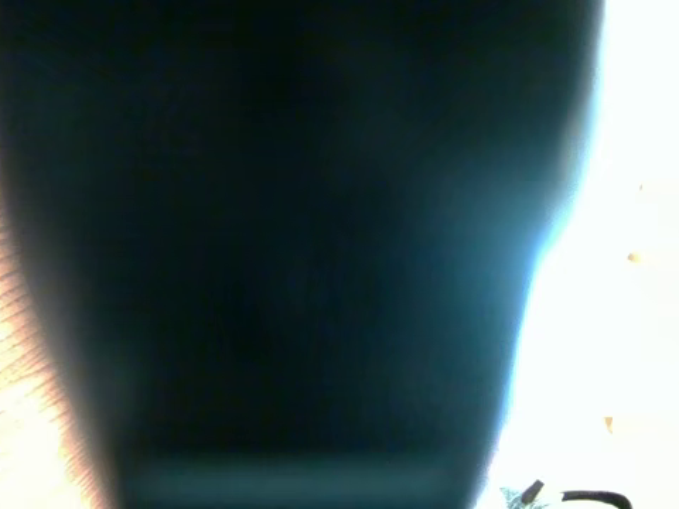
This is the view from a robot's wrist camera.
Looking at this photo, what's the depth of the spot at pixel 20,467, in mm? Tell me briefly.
The spot at pixel 20,467 lies at roughly 248 millimeters from the camera.
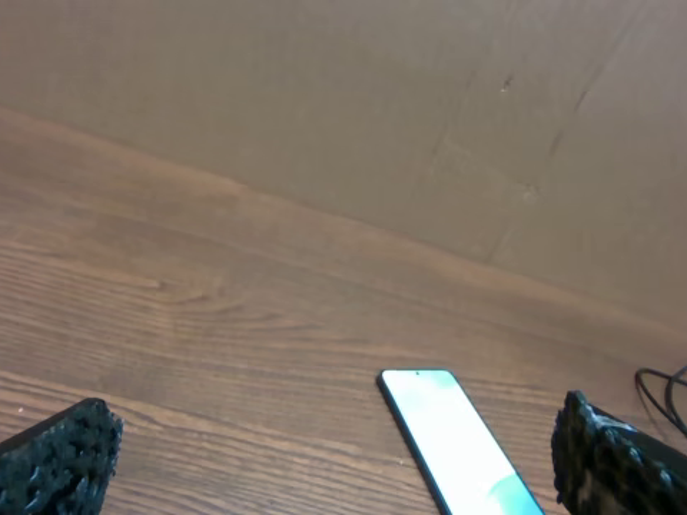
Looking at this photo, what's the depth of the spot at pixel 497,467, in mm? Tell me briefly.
The spot at pixel 497,467 lies at roughly 334 millimeters from the camera.
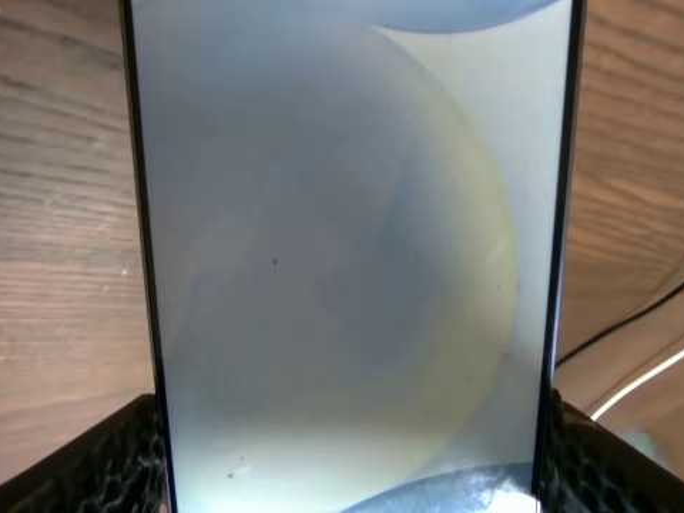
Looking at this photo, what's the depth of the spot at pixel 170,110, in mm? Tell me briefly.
The spot at pixel 170,110 lies at roughly 76 millimeters from the camera.
